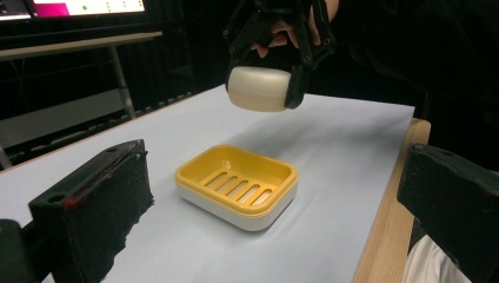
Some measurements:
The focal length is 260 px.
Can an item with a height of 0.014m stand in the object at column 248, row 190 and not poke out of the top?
Yes
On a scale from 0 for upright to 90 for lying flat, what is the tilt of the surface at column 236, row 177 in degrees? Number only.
82
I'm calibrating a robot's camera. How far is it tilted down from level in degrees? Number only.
27
